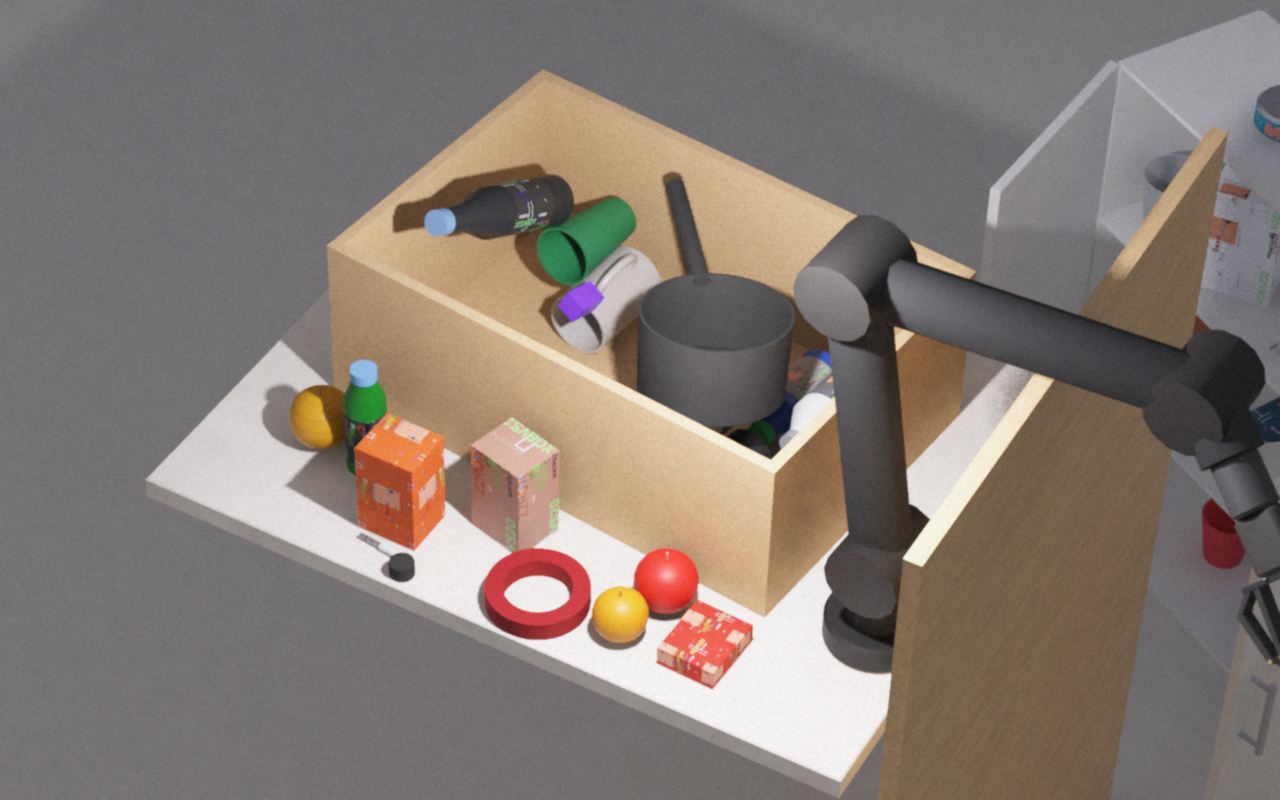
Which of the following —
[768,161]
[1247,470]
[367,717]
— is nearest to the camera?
[1247,470]

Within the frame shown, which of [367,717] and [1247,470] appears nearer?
[1247,470]

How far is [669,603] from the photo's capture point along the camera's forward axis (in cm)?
372.3

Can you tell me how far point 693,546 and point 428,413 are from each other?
0.365 metres

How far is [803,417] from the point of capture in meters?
3.832

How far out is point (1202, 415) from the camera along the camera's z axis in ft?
11.102

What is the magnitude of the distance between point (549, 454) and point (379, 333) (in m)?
0.269

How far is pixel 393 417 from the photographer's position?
3796 millimetres

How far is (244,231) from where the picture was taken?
5373mm

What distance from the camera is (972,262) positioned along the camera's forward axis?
5358 mm

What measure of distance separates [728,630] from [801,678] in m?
0.093

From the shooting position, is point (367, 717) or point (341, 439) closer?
point (341, 439)

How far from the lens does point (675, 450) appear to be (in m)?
3.685

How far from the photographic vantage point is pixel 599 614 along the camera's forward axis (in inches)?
145.57

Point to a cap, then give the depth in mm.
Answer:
(401, 567), 3775 mm

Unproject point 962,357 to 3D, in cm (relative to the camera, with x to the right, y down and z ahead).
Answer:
(36.5, -4.8, 392.6)

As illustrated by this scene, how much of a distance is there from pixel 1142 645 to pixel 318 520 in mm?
1415

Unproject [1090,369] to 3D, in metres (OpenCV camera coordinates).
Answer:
(0.442, -0.030, 3.404)

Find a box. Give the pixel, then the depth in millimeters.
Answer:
(400, 481), 3755 millimeters
